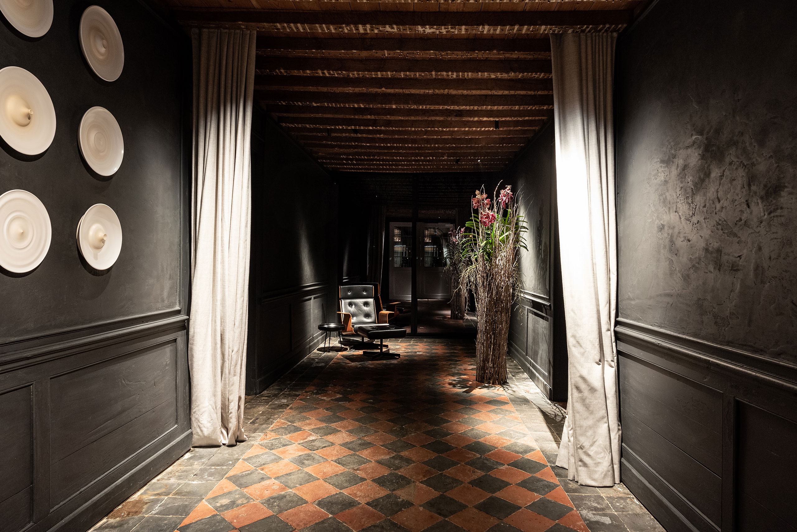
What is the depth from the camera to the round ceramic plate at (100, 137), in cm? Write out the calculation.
Edges: (89, 108), (112, 175)
Physical span across the line of sight ≈ 37.8 cm
Apparent span = sqrt((112 - 89)^2 + (175 - 108)^2) = 71 px
Focal length ≈ 410 px
Depth = focal length * physical span / apparent span = 410 * 37.8 / 71 = 218.3 cm
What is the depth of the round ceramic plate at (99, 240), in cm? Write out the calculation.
Edges: (99, 203), (99, 270)
Physical span across the line of sight ≈ 35.8 cm
Apparent span = 270 - 203 = 67 px
Depth = focal length * physical span / apparent span = 410 * 35.8 / 67 = 219.1 cm
